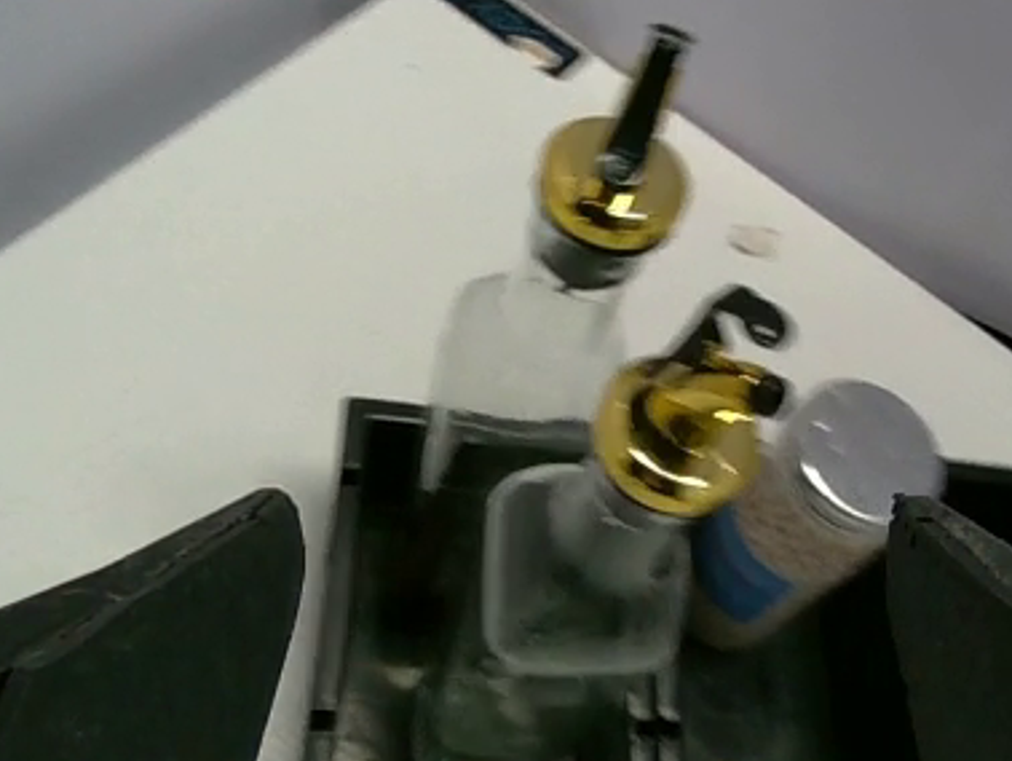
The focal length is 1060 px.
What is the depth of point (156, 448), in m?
0.457
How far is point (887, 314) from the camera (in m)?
0.619
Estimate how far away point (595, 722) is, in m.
0.398
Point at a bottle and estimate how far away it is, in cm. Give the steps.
Position in the image: (579, 604)
Edge pixels: (493, 494), (689, 580)
Apparent size = sqrt((689 - 493)^2 + (580 - 494)^2) = 214 px
Real size ≈ 5.7 cm
Depth = focal length * real size / apparent size = 1060 * 5.7 / 214 = 28.2 cm
